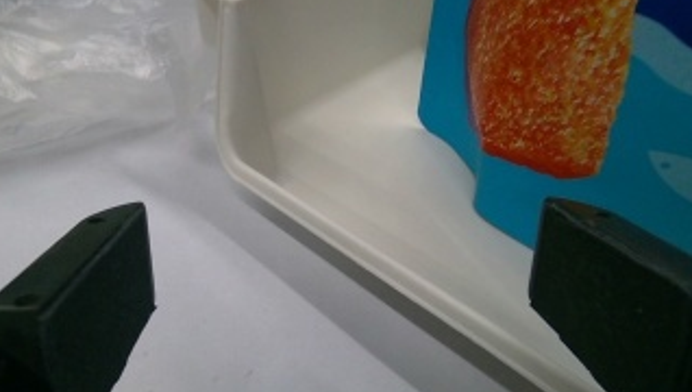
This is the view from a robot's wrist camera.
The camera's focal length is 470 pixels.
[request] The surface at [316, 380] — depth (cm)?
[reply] about 14.2cm
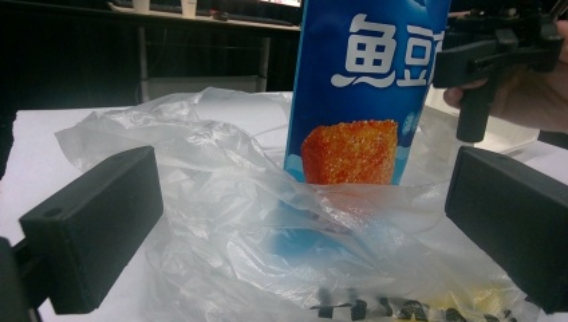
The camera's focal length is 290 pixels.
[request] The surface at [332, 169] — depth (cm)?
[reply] about 18.0cm
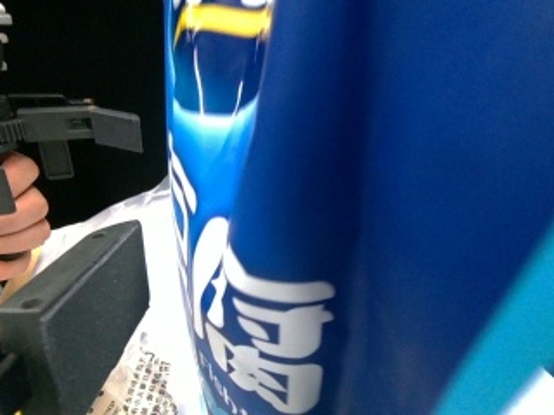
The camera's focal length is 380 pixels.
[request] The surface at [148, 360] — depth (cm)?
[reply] about 21.0cm
